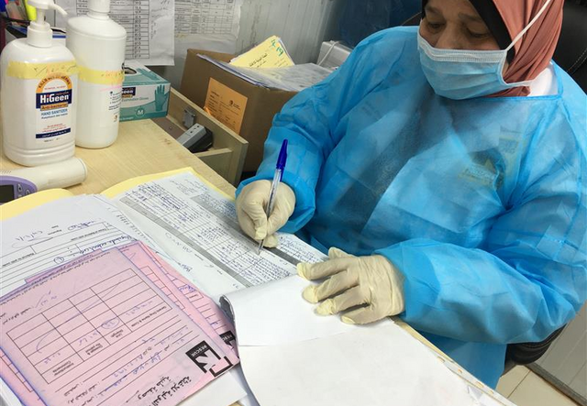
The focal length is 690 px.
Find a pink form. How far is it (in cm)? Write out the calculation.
Location: (183, 295)
Endpoints: (128, 244), (238, 358)
Apparent size = √((238 − 128)² + (358 − 244)²) = 158 px
Physical size ≈ 15.5 cm
Depth = focal length × physical size ÷ apparent size = 690 × 15.5 ÷ 158 = 67.7 cm
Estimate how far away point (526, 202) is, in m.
0.803
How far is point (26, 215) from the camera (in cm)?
70.8
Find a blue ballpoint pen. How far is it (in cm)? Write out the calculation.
Location: (275, 183)
Endpoints: (259, 253), (286, 139)
Apparent size = √((286 − 259)² + (253 − 139)²) = 117 px
Physical size ≈ 13.9 cm
Depth = focal length × physical size ÷ apparent size = 690 × 13.9 ÷ 117 = 82.0 cm
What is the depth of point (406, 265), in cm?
75.3
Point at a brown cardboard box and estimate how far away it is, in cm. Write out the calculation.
Location: (237, 98)
Endpoints: (187, 57), (267, 134)
Apparent size = √((267 − 187)² + (134 − 57)²) = 111 px
Physical size ≈ 19.2 cm
Depth = focal length × physical size ÷ apparent size = 690 × 19.2 ÷ 111 = 119.4 cm
